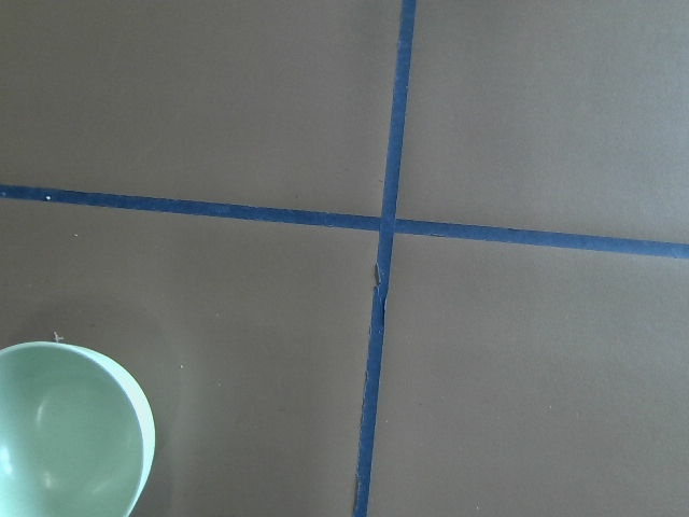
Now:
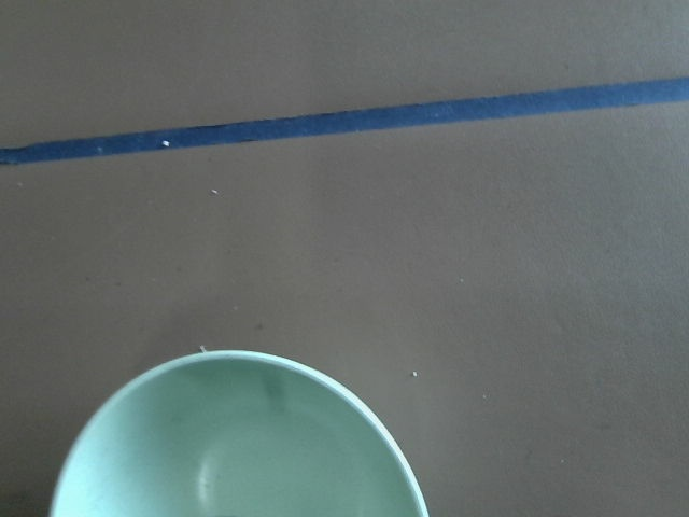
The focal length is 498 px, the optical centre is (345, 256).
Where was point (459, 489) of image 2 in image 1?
[196, 436]
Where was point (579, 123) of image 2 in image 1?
[299, 232]
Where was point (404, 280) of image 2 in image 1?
[184, 309]
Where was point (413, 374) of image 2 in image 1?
[181, 366]
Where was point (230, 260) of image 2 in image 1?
[80, 280]
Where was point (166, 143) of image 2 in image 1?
[48, 198]
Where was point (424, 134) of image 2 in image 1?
[210, 222]
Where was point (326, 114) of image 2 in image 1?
[153, 198]
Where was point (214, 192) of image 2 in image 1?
[75, 235]
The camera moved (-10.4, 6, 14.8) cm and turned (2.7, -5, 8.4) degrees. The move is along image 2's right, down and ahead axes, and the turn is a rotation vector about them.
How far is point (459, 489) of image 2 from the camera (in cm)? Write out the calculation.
Match in image 1: (196, 436)
Lens distortion: small
Without the rotation = (196, 436) rotated by (-2.7, 5, -8.4) degrees = (269, 476)
Disparity in x = 269 - 459 = -190 px
Pixels from centre = 269 - 345 = -76 px
Depth = (focal length · move right - pixels from centre · move ahead) / disparity = (498 · (-10.4) - (-76) · 14.8) / (-190) = (-5179.2 - (-1124.8)) / (-190) = -4054.4 / (-190) = 21.3 cm
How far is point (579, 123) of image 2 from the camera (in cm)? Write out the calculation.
Match in image 1: (299, 232)
Lens distortion: small
Without the rotation = (299, 232) rotated by (-2.7, 5, -8.4) degrees = (341, 259)
Disparity in x = 341 - 579 = -238 px
Pixels from centre = 341 - 345 = -4 px
Depth = (focal length · move right - pixels from centre · move ahead) / disparity = (498 · (-10.4) - (-4) · 14.8) / (-238) = (-5179.2 - (-59.2)) / (-238) = -5120 / (-238) = 21.5 cm
